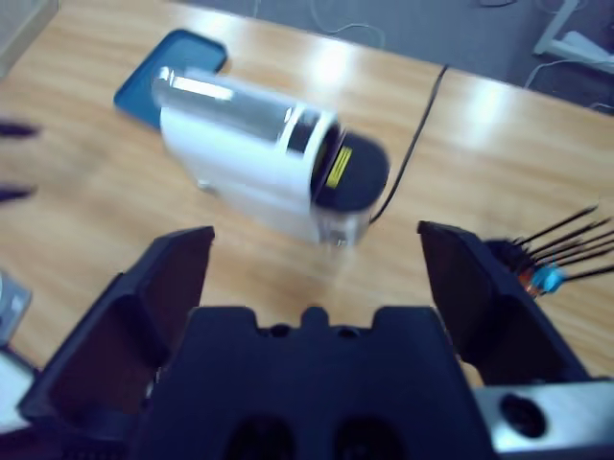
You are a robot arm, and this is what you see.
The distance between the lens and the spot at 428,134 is 52 cm.
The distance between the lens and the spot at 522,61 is 140 cm.
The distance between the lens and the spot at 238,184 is 37 cm.
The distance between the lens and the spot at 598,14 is 148 cm.
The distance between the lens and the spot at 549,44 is 135 cm.
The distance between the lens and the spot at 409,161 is 51 cm.
